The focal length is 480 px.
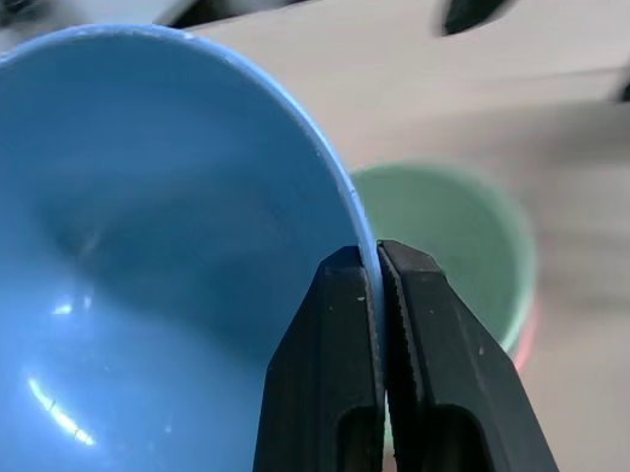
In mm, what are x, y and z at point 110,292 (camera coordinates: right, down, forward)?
(-61, 17, 144)

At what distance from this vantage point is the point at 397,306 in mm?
71

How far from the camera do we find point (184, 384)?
0.136 metres

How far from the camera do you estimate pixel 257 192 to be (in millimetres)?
118

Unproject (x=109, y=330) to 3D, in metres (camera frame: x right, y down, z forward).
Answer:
(-0.061, 0.028, 0.142)

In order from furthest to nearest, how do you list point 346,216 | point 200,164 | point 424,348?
point 200,164
point 346,216
point 424,348

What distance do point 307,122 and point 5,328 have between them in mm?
111

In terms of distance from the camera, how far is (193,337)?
0.453ft

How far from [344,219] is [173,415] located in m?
0.081

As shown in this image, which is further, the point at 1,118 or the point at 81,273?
the point at 81,273

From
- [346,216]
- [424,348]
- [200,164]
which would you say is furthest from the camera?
[200,164]

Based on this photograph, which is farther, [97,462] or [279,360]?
[97,462]

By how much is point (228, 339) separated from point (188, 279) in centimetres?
2.1

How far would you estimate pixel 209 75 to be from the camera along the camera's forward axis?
8.9 centimetres

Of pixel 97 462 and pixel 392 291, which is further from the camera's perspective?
pixel 97 462

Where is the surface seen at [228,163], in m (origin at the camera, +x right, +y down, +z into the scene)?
(-0.021, -0.018, 0.116)

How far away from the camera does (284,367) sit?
6.6cm

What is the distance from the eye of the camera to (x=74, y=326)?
14.2 centimetres

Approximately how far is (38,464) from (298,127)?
0.118 m

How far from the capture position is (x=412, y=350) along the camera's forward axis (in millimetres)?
65

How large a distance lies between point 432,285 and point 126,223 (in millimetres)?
99

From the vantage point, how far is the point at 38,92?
10.3cm
